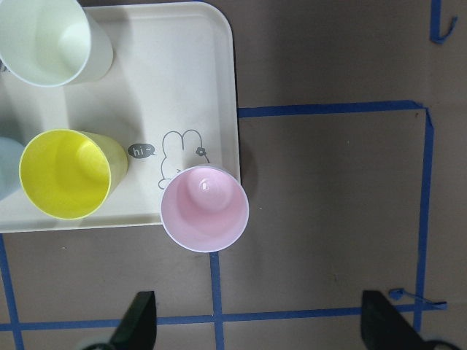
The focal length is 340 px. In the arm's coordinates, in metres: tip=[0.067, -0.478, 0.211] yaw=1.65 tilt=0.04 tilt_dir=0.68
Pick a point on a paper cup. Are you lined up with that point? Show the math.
Paper cup: at (71, 169)
Spot straight below the gripper: (247, 220)
Error right in the image ≈ -0.172 m
Error up in the image ≈ 0.041 m
Image right, in the arm's axes = (cos(yaw), sin(yaw)) = (cos(1.65), sin(1.65)) = (-0.079, 0.997)
Image up, in the arm's axes = (-sin(yaw), cos(yaw)) = (-0.997, -0.079)
Move = error right × image right + error up × image up = -0.172 × (-0.079, 0.997) + 0.041 × (-0.997, -0.079) = (-0.027, -0.175) m
New position = tip + move = (0.067, -0.478) + (-0.027, -0.175) = (0.040, -0.653) m
Distance to move = √((-0.027)² + (-0.175)²) = 0.177 m
Lined up (within 0.02 m)? 0.177 ≥ 0.02, so no
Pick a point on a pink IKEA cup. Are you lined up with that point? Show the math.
Pink IKEA cup: at (205, 209)
Spot straight below the gripper: (247, 220)
Error right in the image ≈ -0.042 m
Error up in the image ≈ -0.011 m, after correcting for the viewing angle (in raw pixels, the point is above the landing spot)
Image right, in the arm's axes = (cos(yaw), sin(yaw)) = (cos(1.65), sin(1.65)) = (-0.079, 0.997)
Image up, in the arm's axes = (-sin(yaw), cos(yaw)) = (-0.997, -0.079)
Move = error right × image right + error up × image up = -0.042 × (-0.079, 0.997) + (-0.011) × (-0.997, -0.079) = (0.014, -0.041) m
New position = tip + move = (0.067, -0.478) + (0.014, -0.041) = (0.081, -0.519) m
Distance to move = √(0.014² + (-0.041)²) = 0.043 m
Lined up (within 0.02 m)? 0.043 ≥ 0.02, so no
